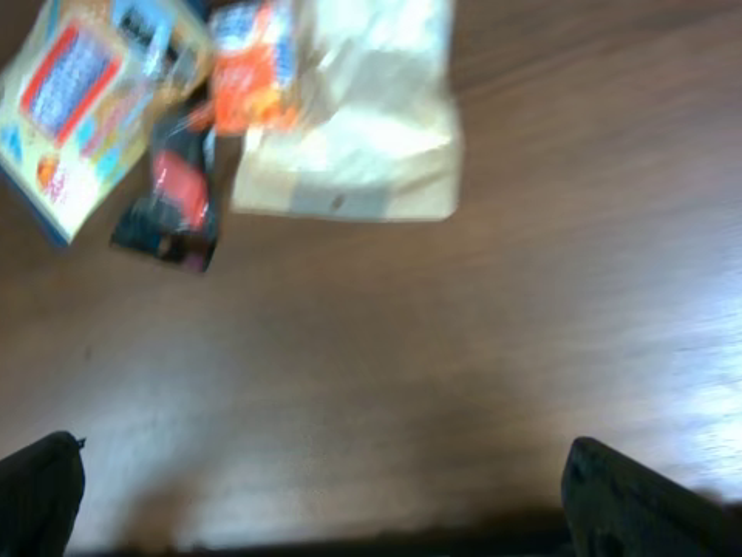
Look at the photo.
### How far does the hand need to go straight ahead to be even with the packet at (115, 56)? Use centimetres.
32 centimetres.

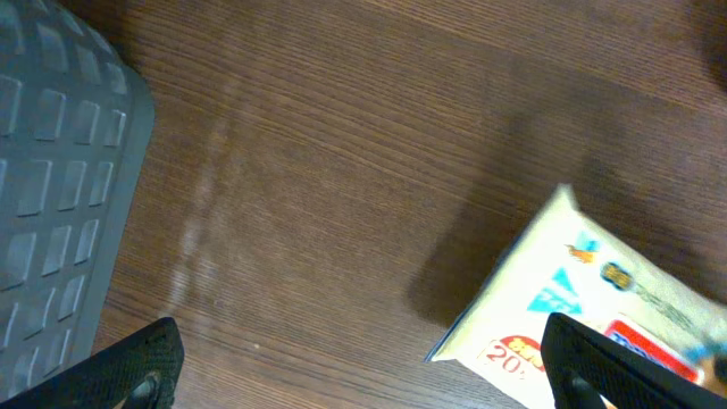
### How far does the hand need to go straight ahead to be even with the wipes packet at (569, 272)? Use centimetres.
11 centimetres.

